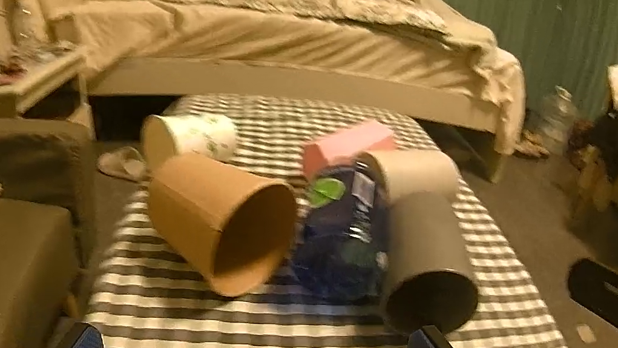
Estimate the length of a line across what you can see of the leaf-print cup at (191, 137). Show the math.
Real size ~ 9.9 cm
Endpoints: (142, 145), (236, 131)
Size in the image = sqrt((236 - 142)**2 + (145 - 131)**2) = 95 px
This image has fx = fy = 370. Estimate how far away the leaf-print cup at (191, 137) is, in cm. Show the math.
Distance = focal length * real size / size in the image = 370 * 9.9 / 95 = 38.6 cm
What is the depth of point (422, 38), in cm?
116.1
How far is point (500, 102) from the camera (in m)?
1.25
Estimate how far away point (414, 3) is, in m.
1.68
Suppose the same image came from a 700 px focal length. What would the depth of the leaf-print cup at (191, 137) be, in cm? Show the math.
Distance = focal length * real size / size in the image = 700 * 9.9 / 95 = 72.9 cm
